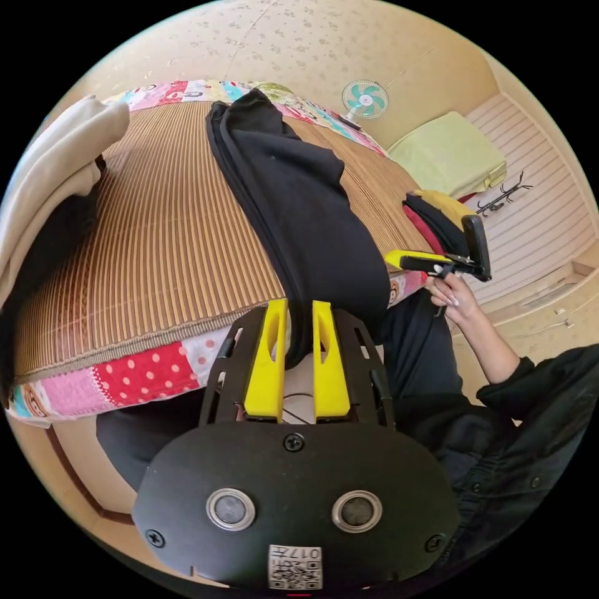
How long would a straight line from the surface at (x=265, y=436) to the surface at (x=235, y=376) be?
It comes to 3cm.
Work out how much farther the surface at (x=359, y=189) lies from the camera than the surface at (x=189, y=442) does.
The surface at (x=359, y=189) sits 41cm further back.
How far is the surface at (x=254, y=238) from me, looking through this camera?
That's 24cm.
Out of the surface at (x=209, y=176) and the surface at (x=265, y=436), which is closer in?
That would be the surface at (x=265, y=436).
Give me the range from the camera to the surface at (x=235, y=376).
The depth is 7cm.
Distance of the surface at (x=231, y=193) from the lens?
Estimated at 24cm.
